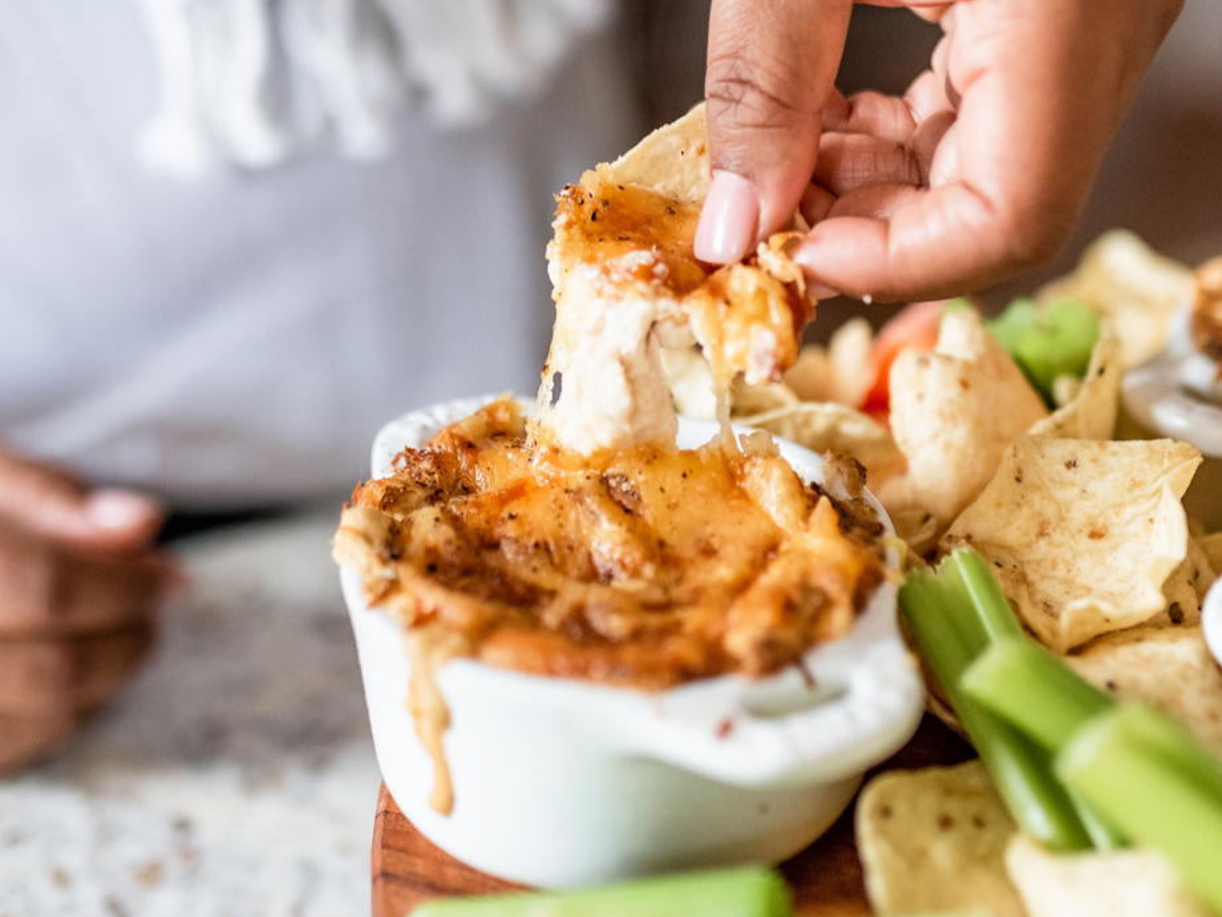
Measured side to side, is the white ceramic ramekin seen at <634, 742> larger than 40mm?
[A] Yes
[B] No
A
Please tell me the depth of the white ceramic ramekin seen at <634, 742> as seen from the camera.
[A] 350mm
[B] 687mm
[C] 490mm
A
